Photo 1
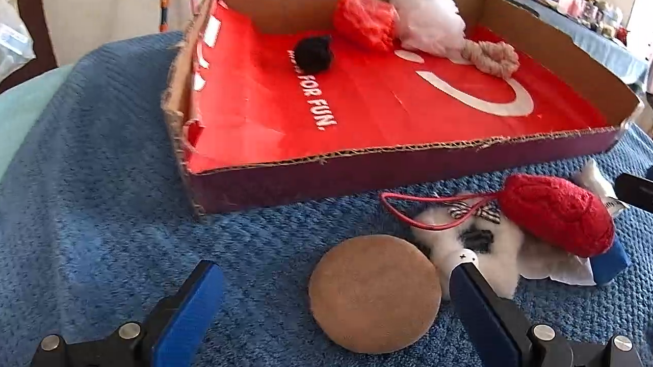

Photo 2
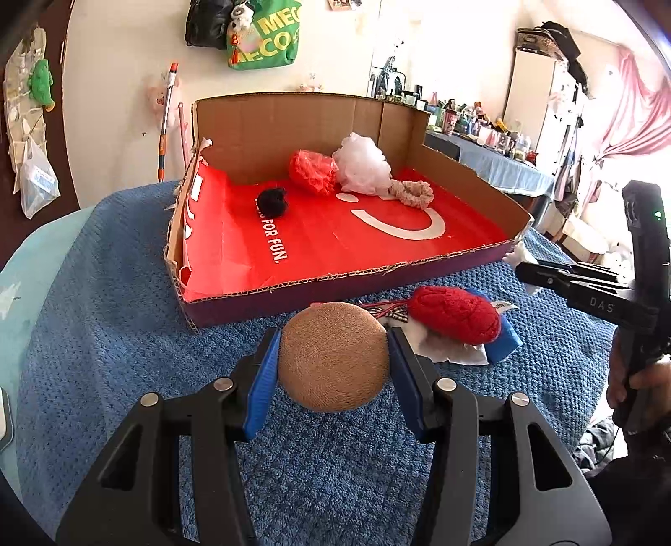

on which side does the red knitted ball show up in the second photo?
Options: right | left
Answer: right
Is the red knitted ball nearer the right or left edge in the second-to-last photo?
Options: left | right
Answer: right
